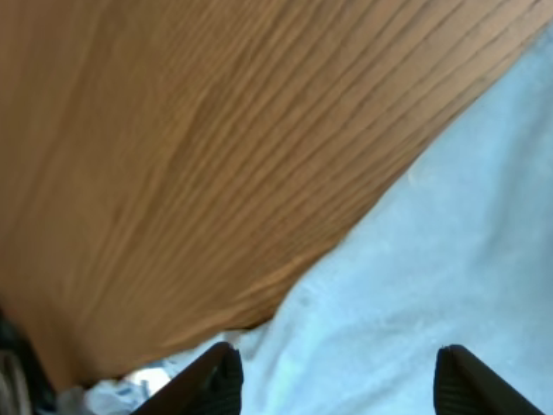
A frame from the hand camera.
1. How much extra depth does the spot at pixel (92, 40) have over the spot at pixel (277, 186) in millimetres? Tell me briefly.
by 69 millimeters
2. What's the as-the-crow-flies distance from the spot at pixel (539, 54) to the spot at pixel (40, 280) in millimetres? Tell me briefly.
They're about 575 millimeters apart.
3. What is the depth separation between the spot at pixel (225, 405) and the spot at pixel (230, 78), the farther of the two in millimetres? Tell me briefly.
Roughly 196 millimeters farther from the camera.
4. Taking the spot at pixel (539, 54) as the reference, how far behind it is the spot at pixel (346, 96) in depth in millimetres? Tell me briefly.
Close to 64 millimeters.
5. How far off is the spot at pixel (40, 280) from whoever took this picture in millimetres? Tell me briefly.
It's about 576 millimeters away.
